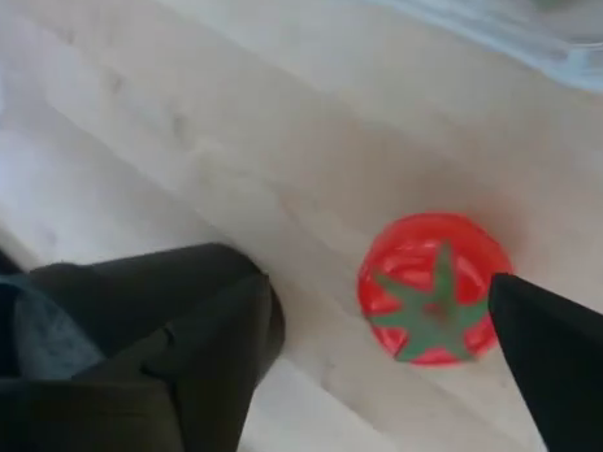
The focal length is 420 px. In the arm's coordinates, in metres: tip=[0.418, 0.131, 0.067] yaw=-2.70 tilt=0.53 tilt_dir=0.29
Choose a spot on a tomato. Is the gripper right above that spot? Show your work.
Tomato: at (433, 290)
Where the gripper would land: (424, 260)
Gap right in the image ≈ 0.003 m
Gap up in the image ≈ -0.009 m
Image right, in the arm's axes = (cos(yaw), sin(yaw)) = (cos(-2.70), sin(-2.70)) = (-0.904, -0.427)
Image up, in the arm's axes = (-sin(yaw), cos(yaw)) = (0.427, -0.904)
Move = gap right * image right + gap up * image up = 0.003 * (-0.904, -0.427) + (-0.009) * (0.427, -0.904) = (-0.007, 0.007) m
Goal = tip + move = (0.418, 0.131) + (-0.007, 0.007) = (0.411, 0.138) m
Distance to move = sqrt((-0.007)^2 + 0.007^2) = 0.010 m
Lined up (within 0.02 m)? 0.010 < 0.02, so yes
